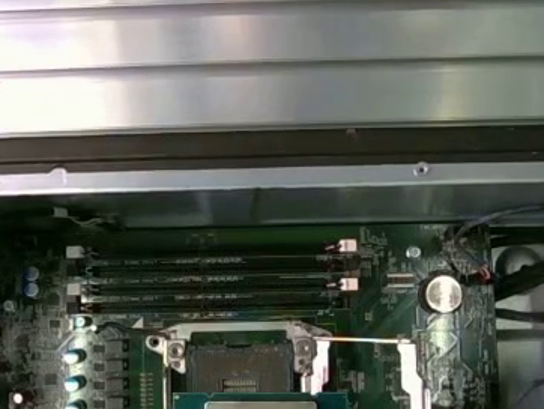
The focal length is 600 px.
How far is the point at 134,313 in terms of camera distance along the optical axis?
324mm

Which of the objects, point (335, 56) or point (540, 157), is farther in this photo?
point (335, 56)

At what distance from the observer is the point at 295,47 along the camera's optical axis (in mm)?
372

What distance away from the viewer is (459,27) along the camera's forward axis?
1.241 ft

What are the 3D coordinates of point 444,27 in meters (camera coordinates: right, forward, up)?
(0.103, 0.378, 0.106)

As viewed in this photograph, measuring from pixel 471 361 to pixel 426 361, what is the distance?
0.025 metres

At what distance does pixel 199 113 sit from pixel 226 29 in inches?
2.20

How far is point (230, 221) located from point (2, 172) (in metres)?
0.156

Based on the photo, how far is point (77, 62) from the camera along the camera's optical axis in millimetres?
363

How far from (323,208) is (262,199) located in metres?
0.037

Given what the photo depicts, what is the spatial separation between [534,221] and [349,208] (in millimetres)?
121

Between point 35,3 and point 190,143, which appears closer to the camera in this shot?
point 190,143

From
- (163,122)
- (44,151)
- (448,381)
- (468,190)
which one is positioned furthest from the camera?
(163,122)

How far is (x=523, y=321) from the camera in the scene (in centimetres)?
35.1

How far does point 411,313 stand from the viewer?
0.334 m

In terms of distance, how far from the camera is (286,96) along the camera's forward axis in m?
0.365

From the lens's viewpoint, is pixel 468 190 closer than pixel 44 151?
No

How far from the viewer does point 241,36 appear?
371 millimetres

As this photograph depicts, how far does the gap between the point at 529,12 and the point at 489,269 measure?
6.37 inches

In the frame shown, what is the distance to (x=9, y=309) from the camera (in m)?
0.319

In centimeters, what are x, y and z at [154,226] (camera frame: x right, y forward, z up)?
(-6.7, 33.3, -1.3)

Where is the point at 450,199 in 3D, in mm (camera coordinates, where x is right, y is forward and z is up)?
(80, 276, 2)

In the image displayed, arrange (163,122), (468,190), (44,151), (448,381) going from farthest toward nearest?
(163,122)
(448,381)
(468,190)
(44,151)
